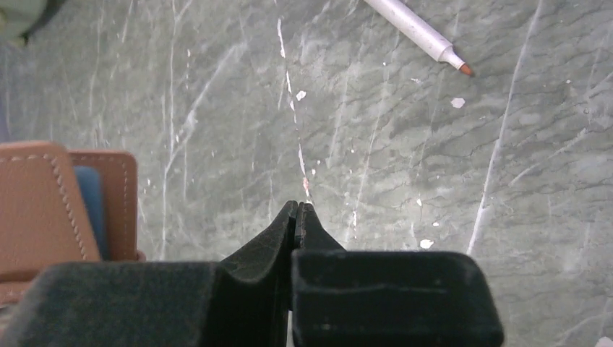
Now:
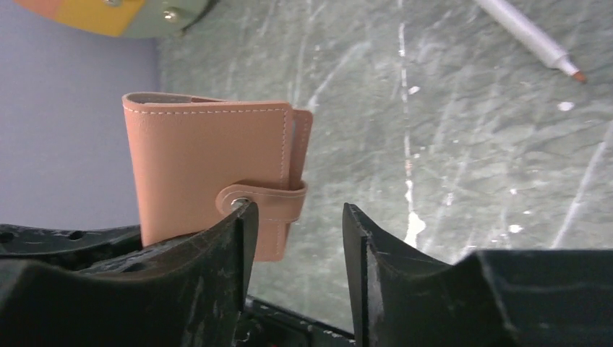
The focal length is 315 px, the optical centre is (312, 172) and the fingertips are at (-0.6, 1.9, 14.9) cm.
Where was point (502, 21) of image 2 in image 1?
[381, 11]
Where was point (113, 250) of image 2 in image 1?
out of view
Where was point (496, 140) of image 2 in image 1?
[394, 146]
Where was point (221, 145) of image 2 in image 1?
out of view
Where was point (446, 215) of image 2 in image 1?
[353, 236]
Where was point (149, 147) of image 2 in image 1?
out of view
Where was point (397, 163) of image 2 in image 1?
[294, 182]
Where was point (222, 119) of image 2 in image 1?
out of view
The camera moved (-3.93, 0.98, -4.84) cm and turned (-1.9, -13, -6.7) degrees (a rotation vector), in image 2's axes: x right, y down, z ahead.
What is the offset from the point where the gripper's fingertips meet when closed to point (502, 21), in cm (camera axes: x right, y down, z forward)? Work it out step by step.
Same point in image 1: (381, 11)
Lens distortion: small
Corrected for the turn = (381, 11) rotated by (1.9, 13, 6.7) degrees = (485, -3)
Parallax in y = -3 - 21 = -24 px
Pixels from centre = -3 - 172 = -175 px
Depth = (focal length · move down - pixels from centre · move ahead) / parallax = (315 · 0.98 - (-175) · (-4.84)) / (-24) = (308.7 - 847) / (-24) = -538.3 / (-24) = 22.4 cm
Right of the camera ≈ 13.8 cm
Down from the camera ≈ -10.9 cm
Offset = (right, down, depth) - fingertips = (13.8, -10.9, 22.4) - (-0.6, 1.9, 14.9) = (14.4, -12.8, 7.5) cm
Between the fingers? no
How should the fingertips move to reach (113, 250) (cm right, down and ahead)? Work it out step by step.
Same point in image 1: out of view, so can't triangulate
Estimated depth ≈ 17.1 cm
Right of the camera ≈ -11.0 cm
Down from the camera ≈ 4.3 cm
Offset = (right, down, depth) - fingertips = (-11.0, 4.3, 17.1) - (-0.6, 1.9, 14.9) = (-10.4, 2.4, 2.2) cm
Between the fingers? no
